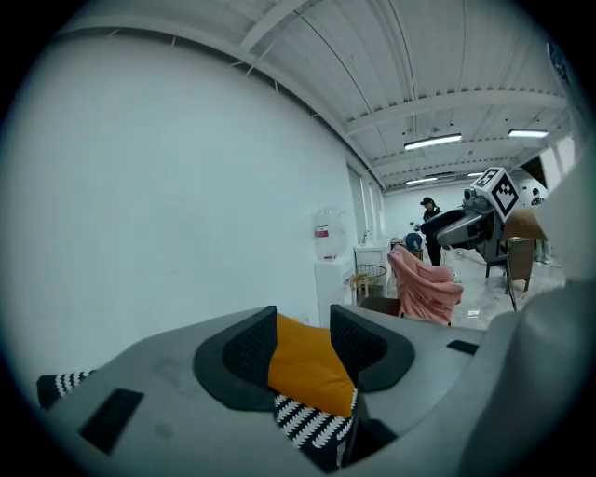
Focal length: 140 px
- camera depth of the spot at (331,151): 1.93 metres
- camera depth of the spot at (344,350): 0.07 metres
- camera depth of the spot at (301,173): 1.30 metres
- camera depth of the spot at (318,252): 1.34 metres
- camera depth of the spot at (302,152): 1.35 metres
